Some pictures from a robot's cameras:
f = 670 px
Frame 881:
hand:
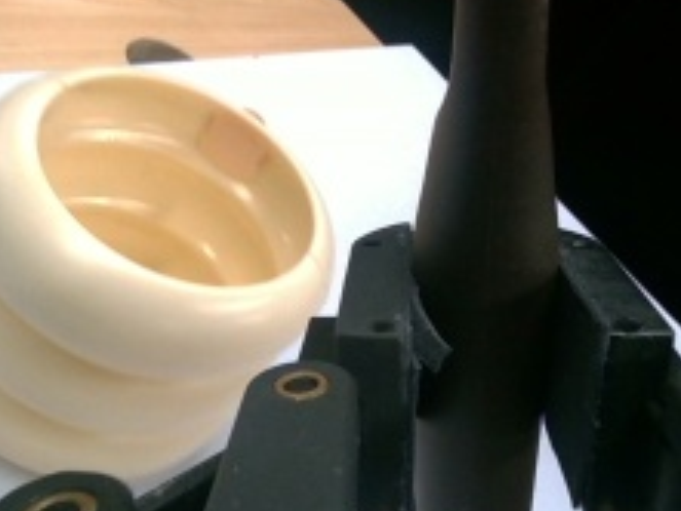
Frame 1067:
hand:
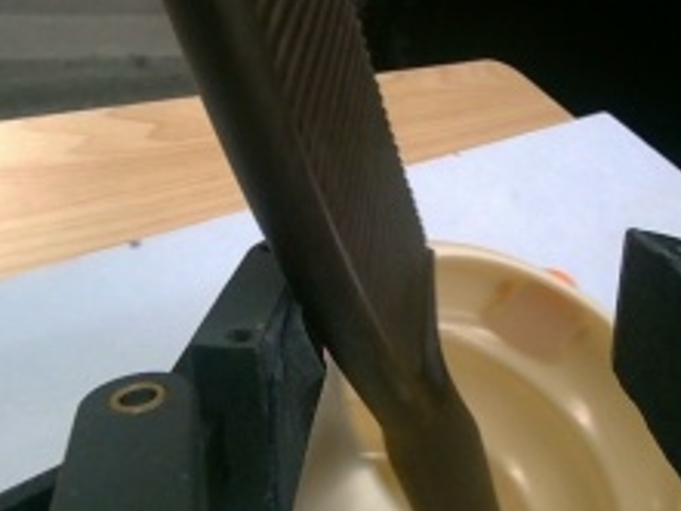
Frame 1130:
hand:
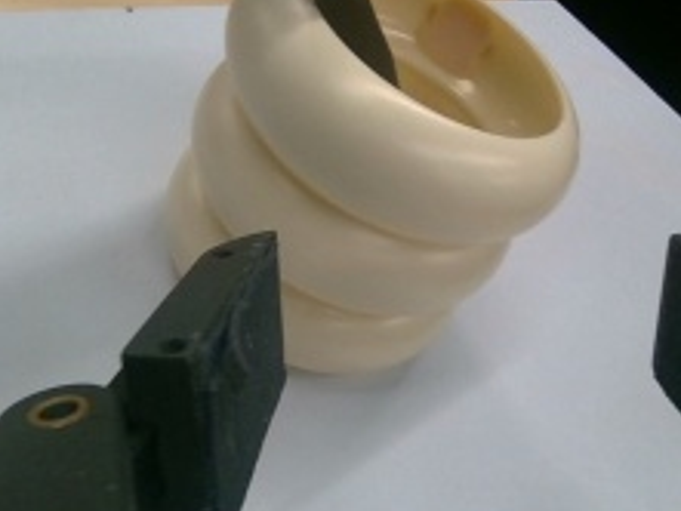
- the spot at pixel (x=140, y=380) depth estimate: 2.9 inches
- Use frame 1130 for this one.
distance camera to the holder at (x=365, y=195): 6.2 inches
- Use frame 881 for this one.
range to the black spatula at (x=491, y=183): 3.3 inches
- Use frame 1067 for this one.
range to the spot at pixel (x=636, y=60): 44.6 inches
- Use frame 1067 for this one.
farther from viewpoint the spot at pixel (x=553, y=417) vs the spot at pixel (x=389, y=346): the spot at pixel (x=553, y=417)
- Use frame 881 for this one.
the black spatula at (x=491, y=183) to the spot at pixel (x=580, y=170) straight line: 47.3 inches
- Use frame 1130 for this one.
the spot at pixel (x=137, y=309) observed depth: 8.1 inches
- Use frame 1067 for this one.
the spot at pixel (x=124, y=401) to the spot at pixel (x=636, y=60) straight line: 49.0 inches
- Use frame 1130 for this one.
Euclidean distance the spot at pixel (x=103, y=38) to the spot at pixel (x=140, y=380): 9.5 inches
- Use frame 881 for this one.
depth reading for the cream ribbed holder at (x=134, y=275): 6.4 inches
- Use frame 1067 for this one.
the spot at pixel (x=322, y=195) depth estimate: 3.0 inches
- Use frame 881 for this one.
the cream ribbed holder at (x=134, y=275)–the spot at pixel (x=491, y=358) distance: 3.9 inches
